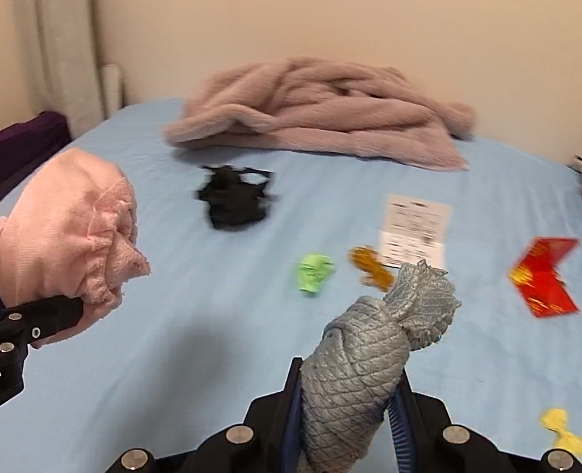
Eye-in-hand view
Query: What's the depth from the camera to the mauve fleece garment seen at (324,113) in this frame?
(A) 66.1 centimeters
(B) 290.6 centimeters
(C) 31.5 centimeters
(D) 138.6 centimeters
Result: A
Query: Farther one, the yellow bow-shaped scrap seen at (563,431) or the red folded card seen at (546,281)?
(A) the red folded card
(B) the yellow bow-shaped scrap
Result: A
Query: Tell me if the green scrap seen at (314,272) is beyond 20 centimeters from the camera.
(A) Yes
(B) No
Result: A
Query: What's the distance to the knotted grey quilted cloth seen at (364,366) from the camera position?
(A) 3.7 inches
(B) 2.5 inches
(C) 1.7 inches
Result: A
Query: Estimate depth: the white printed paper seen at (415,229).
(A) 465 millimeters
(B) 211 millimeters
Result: A
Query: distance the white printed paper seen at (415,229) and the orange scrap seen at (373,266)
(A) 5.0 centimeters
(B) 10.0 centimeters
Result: B
